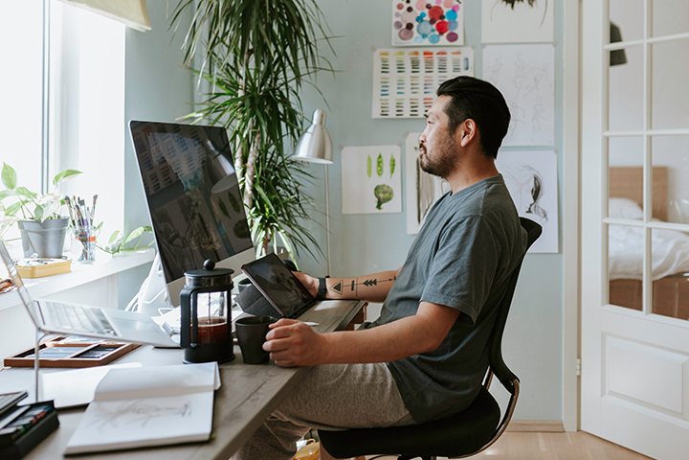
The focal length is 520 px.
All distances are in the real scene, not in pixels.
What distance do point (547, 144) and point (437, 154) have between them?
1.46 m

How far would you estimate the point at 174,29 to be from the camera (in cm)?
252

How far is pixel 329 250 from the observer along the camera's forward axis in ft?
9.05

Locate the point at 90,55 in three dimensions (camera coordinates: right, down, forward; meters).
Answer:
(-1.04, -0.72, 2.12)

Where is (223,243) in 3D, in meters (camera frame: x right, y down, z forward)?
(-0.33, 0.04, 1.41)

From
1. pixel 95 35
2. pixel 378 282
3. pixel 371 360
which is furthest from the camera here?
pixel 95 35

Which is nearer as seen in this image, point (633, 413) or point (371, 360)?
point (371, 360)

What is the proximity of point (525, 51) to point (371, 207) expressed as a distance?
113 cm

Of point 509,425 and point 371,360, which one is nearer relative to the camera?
point 371,360

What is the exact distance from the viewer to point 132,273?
2.23 metres

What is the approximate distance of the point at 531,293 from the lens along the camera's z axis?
271cm

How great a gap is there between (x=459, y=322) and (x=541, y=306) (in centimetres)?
166

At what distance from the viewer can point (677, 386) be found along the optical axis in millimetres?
2275

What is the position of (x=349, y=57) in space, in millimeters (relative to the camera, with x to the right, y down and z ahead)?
(28, -924, 2758)

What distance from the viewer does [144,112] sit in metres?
2.30

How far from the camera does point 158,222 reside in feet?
3.67

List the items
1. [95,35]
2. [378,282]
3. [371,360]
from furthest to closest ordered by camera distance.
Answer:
1. [95,35]
2. [378,282]
3. [371,360]

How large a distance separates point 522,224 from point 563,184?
1431 millimetres

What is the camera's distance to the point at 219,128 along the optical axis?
1530 mm

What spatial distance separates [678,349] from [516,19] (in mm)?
1758

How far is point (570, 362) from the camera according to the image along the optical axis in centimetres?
268

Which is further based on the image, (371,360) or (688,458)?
(688,458)

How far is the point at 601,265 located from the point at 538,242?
314mm
